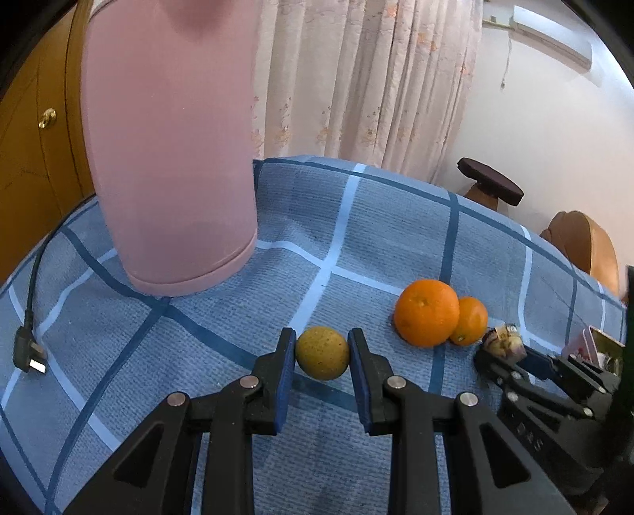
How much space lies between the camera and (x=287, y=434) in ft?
0.36

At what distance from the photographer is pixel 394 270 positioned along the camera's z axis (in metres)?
0.21

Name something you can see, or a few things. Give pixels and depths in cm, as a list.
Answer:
- small yellow fruit [322,357]: 10.2 cm

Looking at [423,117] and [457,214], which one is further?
[423,117]

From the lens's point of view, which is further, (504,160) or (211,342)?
(504,160)

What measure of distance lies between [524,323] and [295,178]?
0.28m

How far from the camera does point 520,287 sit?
0.623 feet

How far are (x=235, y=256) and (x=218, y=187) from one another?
5.9 centimetres

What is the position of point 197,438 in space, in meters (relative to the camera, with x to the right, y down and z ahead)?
(-0.041, 0.056, 0.060)

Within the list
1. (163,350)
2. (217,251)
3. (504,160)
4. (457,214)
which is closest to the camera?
(163,350)

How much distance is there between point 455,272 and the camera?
19.7 centimetres

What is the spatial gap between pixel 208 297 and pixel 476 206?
269mm

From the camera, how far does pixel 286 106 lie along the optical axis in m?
0.76

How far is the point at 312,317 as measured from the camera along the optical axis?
0.540ft

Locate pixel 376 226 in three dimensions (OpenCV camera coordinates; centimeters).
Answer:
(5.1, -4.2, 21.2)

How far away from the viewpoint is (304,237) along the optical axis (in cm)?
22.6

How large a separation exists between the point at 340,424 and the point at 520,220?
2.62 meters

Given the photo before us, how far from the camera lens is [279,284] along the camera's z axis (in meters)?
0.18
